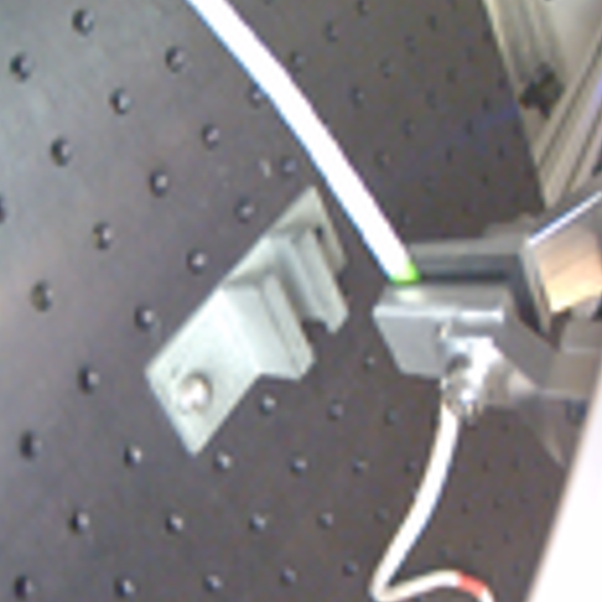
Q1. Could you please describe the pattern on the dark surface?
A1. It has a regular grid of small round holes.

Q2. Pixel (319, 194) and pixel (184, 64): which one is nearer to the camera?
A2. Closer: pixel (184, 64)

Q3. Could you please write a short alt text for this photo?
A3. A metal bracket is fixed to a dark perforated board, with a white cable and a gripper nearby.

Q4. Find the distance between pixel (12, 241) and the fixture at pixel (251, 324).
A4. It's about 8.1 cm.

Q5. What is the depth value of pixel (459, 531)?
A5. Approximately 27.9 cm.

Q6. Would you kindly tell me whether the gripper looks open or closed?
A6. Closed, on the end of a white cable

